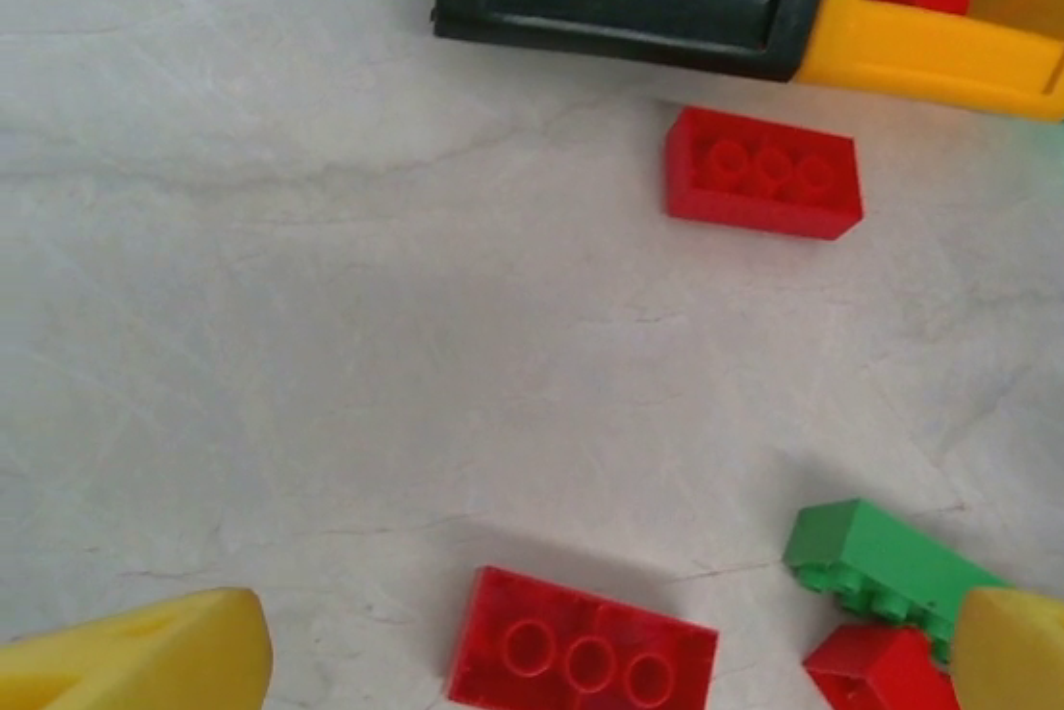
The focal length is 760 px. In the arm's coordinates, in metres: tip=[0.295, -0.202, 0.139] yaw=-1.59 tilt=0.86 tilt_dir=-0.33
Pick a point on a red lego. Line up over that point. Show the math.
Red lego: at (549, 653)
Where the gripper would land: (472, 629)
Offset right in the picture ≈ 0.018 m
Offset up in the picture ≈ -0.006 m
Picture right, in the arm's axes = (cos(yaw), sin(yaw)) = (cos(-1.59), sin(-1.59)) = (-0.019, -1.000)
Picture up, in the arm's axes = (-sin(yaw), cos(yaw)) = (1.000, -0.019)
Move = offset right · picture right + offset up · picture up = 0.018 · (-0.019, -1.000) + (-0.006) · (1.000, -0.019) = (-0.006, -0.018) m
New position = tip + move = (0.295, -0.202) + (-0.006, -0.018) = (0.289, -0.220) m
Distance to move = √((-0.006)² + (-0.018)²) = 0.019 m
Lined up to begin with (within 0.02 m)? 0.019 < 0.02, so yes
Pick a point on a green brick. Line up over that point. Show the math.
Green brick: at (887, 570)
Where the gripper would land: (472, 629)
Offset right in the picture ≈ 0.111 m
Offset up in the picture ≈ 0.014 m
Picture right, in the arm's axes = (cos(yaw), sin(yaw)) = (cos(-1.59), sin(-1.59)) = (-0.019, -1.000)
Picture up, in the arm's axes = (-sin(yaw), cos(yaw)) = (1.000, -0.019)
Move = offset right · picture right + offset up · picture up = 0.111 · (-0.019, -1.000) + 0.014 · (1.000, -0.019) = (0.012, -0.111) m
New position = tip + move = (0.295, -0.202) + (0.012, -0.111) = (0.307, -0.313) m
Distance to move = √(0.012² + (-0.111)²) = 0.112 m
Lined up to begin with (within 0.02 m)? 0.112 ≥ 0.02, so no
